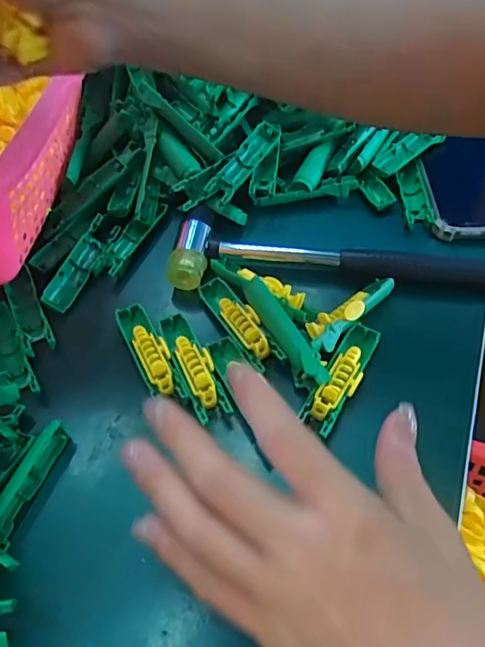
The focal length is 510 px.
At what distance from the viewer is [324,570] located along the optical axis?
175 mm

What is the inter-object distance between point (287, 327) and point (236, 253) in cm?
7.5

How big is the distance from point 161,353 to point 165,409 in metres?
0.09

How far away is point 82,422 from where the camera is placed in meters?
0.29

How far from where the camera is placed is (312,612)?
0.574ft

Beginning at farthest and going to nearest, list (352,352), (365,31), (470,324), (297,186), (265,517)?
(297,186), (470,324), (352,352), (365,31), (265,517)

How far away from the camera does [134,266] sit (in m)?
0.36

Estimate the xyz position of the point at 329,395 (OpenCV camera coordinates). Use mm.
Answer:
(47, 39, 280)

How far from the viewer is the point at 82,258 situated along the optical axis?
1.161 ft

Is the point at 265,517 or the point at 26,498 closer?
the point at 265,517

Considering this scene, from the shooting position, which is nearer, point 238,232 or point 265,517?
point 265,517

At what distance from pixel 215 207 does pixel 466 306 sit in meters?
0.18

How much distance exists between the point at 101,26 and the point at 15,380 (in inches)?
7.67

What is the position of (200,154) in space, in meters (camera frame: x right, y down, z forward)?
(-0.031, -0.124, 0.377)

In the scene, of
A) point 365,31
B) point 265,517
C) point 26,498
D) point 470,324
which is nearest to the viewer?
point 265,517

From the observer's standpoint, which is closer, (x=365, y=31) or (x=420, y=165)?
(x=365, y=31)

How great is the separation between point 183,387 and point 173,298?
0.270ft

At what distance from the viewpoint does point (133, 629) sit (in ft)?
0.75

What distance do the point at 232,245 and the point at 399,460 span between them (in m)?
0.18

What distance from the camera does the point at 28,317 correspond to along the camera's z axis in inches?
12.90

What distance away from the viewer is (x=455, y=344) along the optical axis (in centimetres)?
35.0

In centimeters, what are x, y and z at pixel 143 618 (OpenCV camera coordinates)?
(-4.4, 13.2, 23.1)

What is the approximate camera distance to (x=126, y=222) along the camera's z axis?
0.37 m
